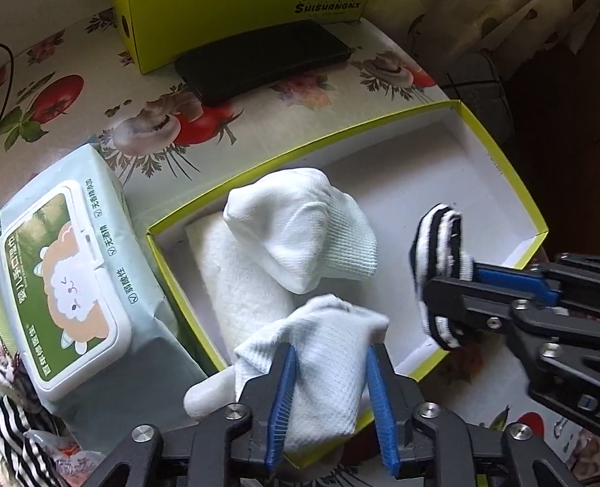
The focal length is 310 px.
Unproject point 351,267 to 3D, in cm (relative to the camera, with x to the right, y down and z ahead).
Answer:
(2.8, 1.3, 16.5)

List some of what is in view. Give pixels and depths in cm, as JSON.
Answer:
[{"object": "pale sock", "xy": [324, 364], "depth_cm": 11.8}, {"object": "box", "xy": [504, 159], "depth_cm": 23.0}]

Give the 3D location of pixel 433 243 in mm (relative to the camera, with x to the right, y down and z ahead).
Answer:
(61, -1, 131)

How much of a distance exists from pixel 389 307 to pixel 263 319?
0.290 ft

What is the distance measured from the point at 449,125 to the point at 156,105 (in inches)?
10.60

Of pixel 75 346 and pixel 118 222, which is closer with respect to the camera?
pixel 75 346

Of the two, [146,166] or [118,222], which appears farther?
[146,166]

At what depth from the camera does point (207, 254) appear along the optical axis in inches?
6.39

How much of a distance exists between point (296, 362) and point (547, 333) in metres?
0.096

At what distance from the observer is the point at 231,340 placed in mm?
155

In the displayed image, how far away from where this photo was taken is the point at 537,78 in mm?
546

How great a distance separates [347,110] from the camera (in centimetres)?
25.3

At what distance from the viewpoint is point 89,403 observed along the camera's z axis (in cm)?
10.3

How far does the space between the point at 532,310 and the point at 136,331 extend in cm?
15.6

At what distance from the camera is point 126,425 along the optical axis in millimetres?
116

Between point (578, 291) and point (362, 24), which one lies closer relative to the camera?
point (578, 291)

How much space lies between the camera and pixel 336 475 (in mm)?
157

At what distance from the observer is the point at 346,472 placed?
0.158 m
